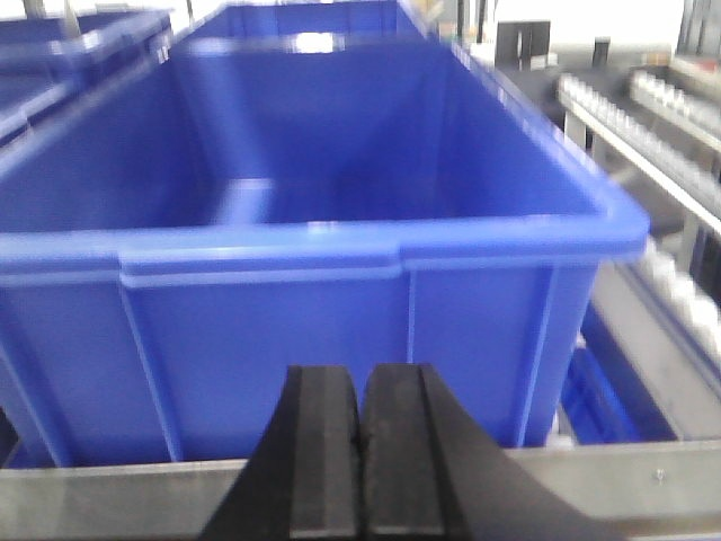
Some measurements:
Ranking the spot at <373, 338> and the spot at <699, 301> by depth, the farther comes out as the spot at <699, 301>.
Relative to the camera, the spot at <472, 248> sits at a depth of 25.9 centimeters.
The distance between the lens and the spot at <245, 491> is 7.7 centimeters.
